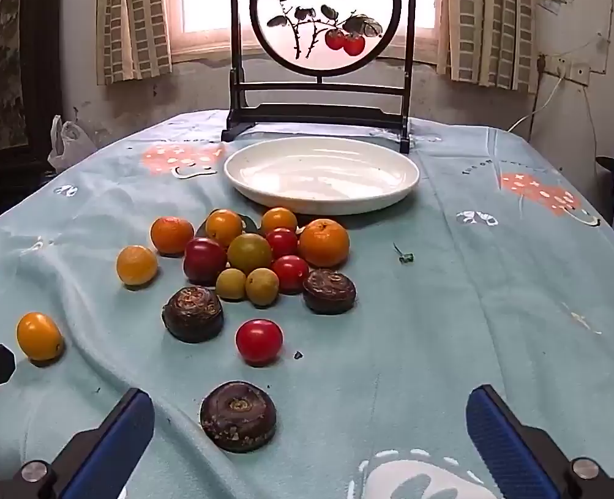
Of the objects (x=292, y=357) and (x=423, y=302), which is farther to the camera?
(x=423, y=302)

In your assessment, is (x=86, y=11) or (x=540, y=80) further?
(x=86, y=11)

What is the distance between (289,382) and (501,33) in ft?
3.888

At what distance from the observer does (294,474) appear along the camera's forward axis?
0.547 ft

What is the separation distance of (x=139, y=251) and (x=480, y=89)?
1254 mm

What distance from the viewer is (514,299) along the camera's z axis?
0.289 meters

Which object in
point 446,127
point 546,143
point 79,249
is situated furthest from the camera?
point 546,143

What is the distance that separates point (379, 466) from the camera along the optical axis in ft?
0.557

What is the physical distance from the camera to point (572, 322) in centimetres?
25.9

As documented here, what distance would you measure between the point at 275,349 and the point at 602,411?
0.236 m

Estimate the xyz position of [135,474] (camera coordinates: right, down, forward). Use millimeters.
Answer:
(-92, 116, 157)

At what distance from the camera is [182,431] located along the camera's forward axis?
0.170 metres

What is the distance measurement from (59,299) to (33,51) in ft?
5.351

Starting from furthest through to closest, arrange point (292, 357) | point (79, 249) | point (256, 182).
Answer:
point (256, 182)
point (79, 249)
point (292, 357)

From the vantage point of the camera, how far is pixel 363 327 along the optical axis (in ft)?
0.891

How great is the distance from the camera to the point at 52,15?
117.8 centimetres

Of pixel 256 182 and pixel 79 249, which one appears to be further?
pixel 256 182

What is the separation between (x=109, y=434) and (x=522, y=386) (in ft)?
0.792

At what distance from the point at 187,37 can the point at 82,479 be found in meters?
1.619

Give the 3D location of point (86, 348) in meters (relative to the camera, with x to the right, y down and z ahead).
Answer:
(-0.160, 0.068, 0.231)

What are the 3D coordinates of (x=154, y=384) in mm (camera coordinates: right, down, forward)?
(-103, 88, 226)

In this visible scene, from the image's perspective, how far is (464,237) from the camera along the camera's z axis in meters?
0.376

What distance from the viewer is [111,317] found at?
0.927 ft
